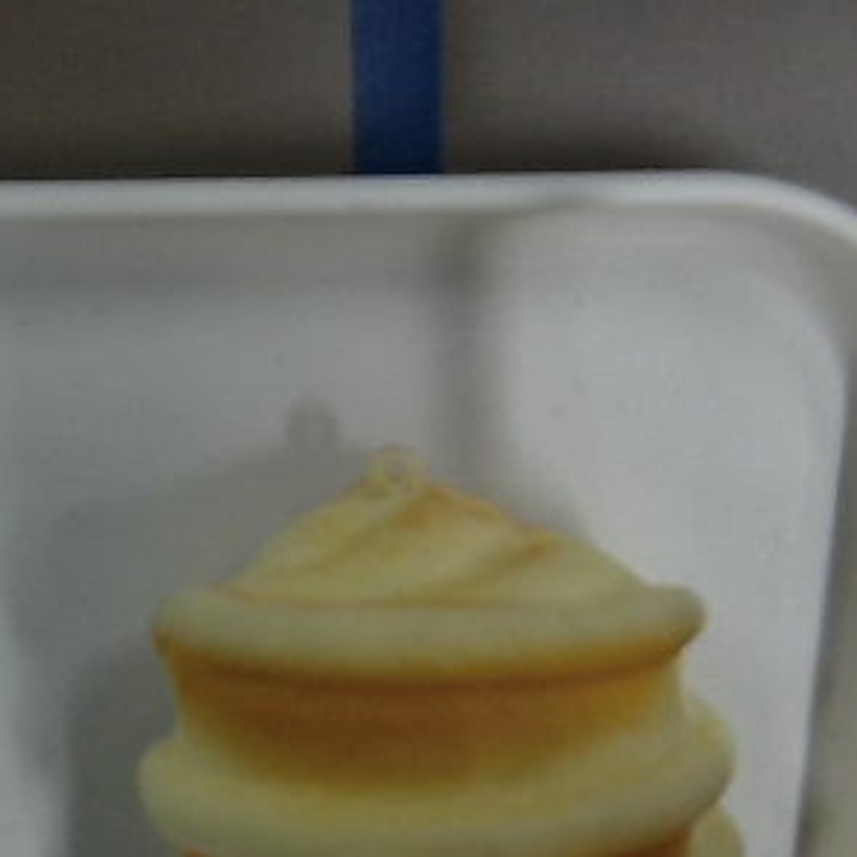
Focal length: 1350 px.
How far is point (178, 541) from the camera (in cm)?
16.2
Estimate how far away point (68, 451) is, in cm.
15.8
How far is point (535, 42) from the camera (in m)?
0.15
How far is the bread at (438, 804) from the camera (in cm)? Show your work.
True size: about 5.9 cm
Edge pixels: (155, 823), (726, 785)
Size in pixels = sqrt((726 - 155)^2 + (823 - 785)^2) = 572 px
Distance from the camera = focal length * true size / size in pixels = 1350 * 5.9 / 572 = 13.9 cm
